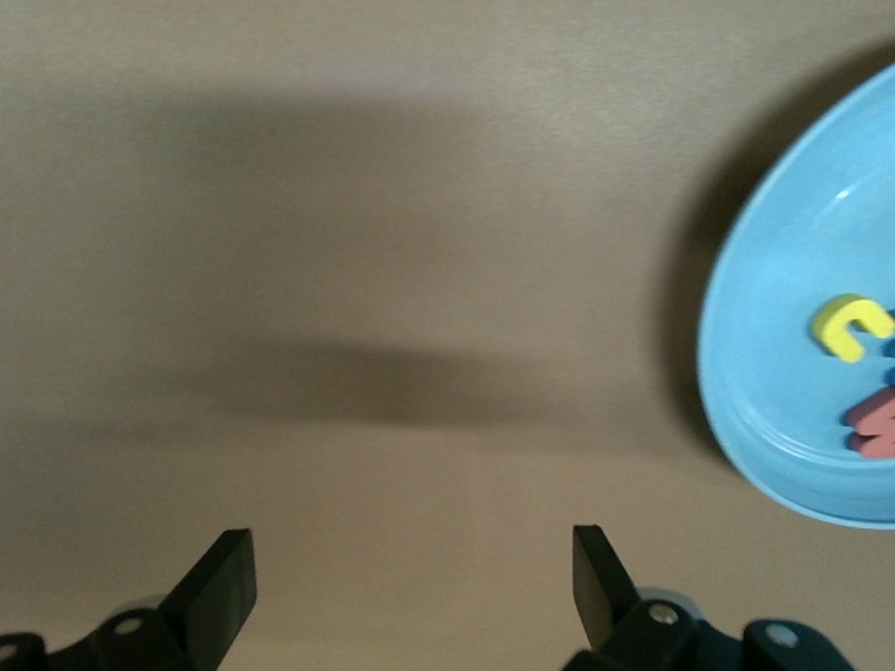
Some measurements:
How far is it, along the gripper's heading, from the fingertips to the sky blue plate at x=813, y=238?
5 cm.
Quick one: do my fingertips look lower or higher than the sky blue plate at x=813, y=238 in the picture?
Lower.
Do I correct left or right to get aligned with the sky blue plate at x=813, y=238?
Right.
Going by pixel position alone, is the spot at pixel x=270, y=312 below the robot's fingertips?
No.
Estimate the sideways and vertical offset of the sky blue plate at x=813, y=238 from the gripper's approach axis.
Right: 15 cm and up: 9 cm.
